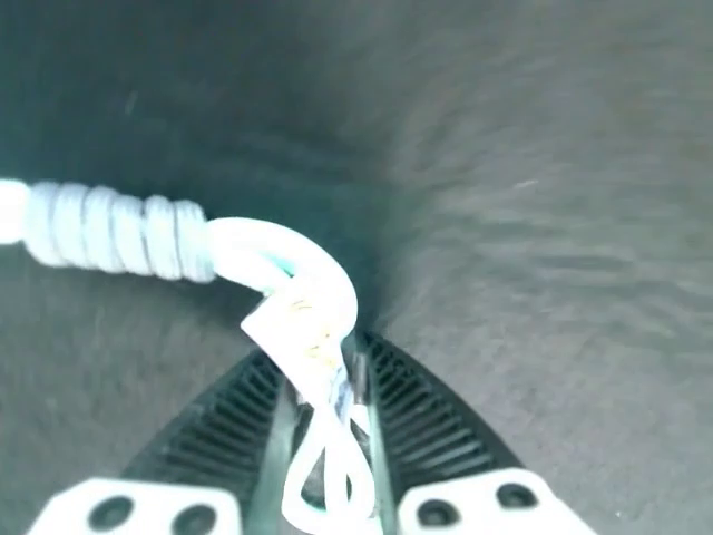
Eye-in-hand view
* **front-most of the spot at (234, 406), the spot at (404, 342):** the spot at (234, 406)
* **camera depth of the black table cover @ (557, 167):** 12cm
* **the spot at (393, 225) depth (from camera):** 12cm
* **farther target (the spot at (654, 343), the spot at (335, 116)):** the spot at (654, 343)
* **range to the spot at (342, 301):** 12cm
* **the spot at (16, 168) range from camera:** 11cm
* **straight-line distance the spot at (335, 116) to the spot at (393, 225):** 3cm
